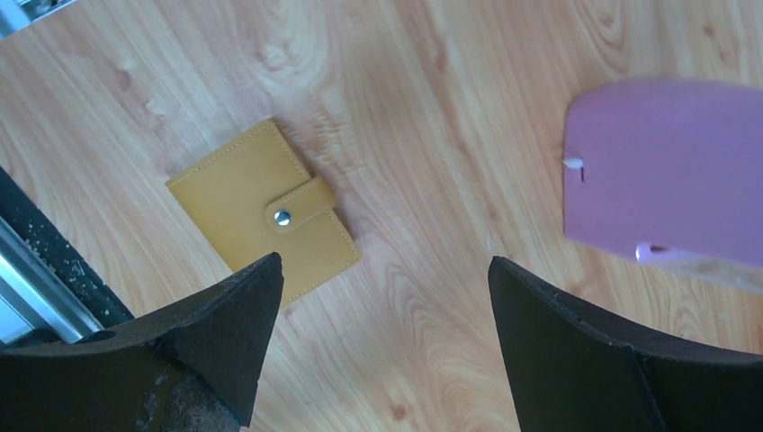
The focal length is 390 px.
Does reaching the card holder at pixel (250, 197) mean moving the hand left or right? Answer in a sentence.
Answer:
To grasp the card holder at pixel (250, 197), the jaws have to slide left.
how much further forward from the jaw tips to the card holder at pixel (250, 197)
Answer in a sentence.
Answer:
Ignoring sideways offset, the card holder at pixel (250, 197) is ahead of the fingertips along the gripper's pointing direction by 75mm.
